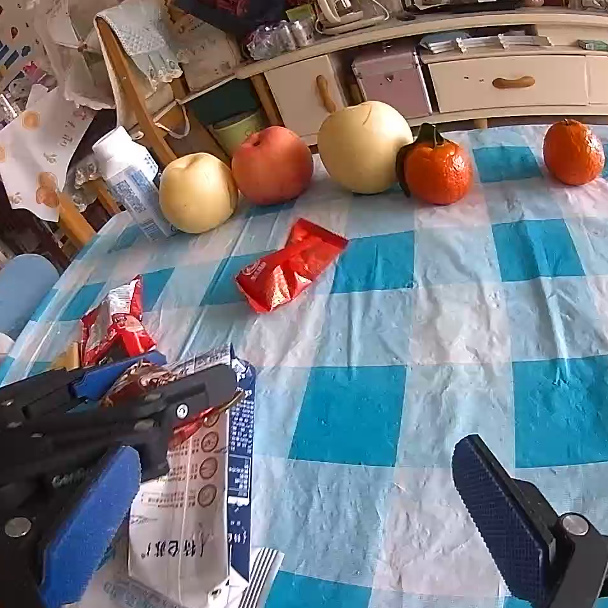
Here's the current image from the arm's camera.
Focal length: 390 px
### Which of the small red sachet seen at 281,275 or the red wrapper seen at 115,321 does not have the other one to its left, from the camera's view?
the red wrapper

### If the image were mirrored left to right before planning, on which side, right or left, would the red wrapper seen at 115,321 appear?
right

